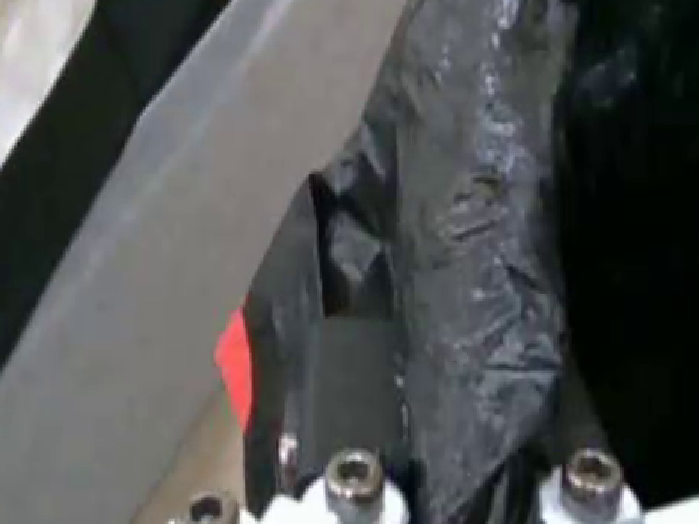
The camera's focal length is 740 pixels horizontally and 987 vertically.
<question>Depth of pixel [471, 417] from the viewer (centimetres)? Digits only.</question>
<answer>9.6</answer>
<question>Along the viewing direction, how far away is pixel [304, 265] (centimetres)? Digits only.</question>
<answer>13.6</answer>
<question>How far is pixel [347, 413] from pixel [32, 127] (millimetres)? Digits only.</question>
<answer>389</answer>
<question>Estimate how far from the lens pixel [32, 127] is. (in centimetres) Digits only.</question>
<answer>43.5</answer>
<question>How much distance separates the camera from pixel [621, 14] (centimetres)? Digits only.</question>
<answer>16.4</answer>
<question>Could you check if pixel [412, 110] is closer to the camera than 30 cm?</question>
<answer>yes</answer>
